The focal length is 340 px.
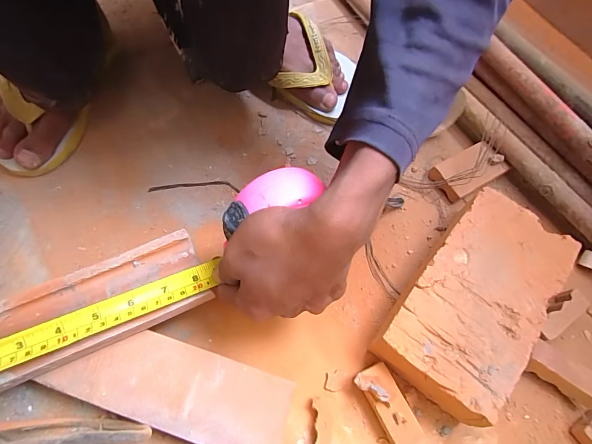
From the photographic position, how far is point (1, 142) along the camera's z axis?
0.355 meters

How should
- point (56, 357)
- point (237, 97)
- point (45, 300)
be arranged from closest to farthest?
point (56, 357), point (45, 300), point (237, 97)

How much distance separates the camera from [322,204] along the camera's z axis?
0.597 ft

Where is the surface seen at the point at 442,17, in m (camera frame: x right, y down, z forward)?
(0.077, -0.107, 0.186)

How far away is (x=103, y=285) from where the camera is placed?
269 mm

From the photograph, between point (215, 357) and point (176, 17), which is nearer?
point (215, 357)

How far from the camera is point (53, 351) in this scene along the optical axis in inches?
9.31

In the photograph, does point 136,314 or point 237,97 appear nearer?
point 136,314

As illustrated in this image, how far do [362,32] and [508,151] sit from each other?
0.876 ft

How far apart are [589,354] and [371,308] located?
0.664 feet

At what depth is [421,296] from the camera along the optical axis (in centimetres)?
28.3

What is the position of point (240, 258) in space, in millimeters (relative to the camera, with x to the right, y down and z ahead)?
(-34, 23, 206)

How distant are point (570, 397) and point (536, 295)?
95 mm

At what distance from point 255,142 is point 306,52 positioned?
12.3 centimetres

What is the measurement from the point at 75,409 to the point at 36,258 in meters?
0.149

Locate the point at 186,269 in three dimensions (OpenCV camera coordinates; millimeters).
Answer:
(-89, 39, 277)

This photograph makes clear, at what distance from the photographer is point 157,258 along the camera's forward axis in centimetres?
27.9

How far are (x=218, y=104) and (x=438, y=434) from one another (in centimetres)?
41.4

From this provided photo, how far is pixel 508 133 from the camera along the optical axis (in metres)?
0.393

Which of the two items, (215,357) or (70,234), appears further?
(70,234)

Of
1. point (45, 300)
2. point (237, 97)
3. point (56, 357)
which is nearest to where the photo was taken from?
point (56, 357)

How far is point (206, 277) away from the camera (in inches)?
10.76

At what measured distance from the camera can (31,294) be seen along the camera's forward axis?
10.30 inches
